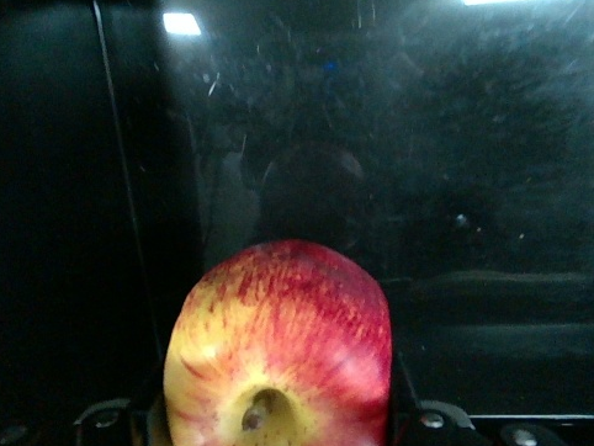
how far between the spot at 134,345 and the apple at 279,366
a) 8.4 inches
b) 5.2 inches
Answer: b
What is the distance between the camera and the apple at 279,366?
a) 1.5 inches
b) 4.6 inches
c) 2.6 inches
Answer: b
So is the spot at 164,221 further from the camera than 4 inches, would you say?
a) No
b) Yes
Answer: b
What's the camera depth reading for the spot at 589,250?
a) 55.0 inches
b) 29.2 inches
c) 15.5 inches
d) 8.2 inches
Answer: d
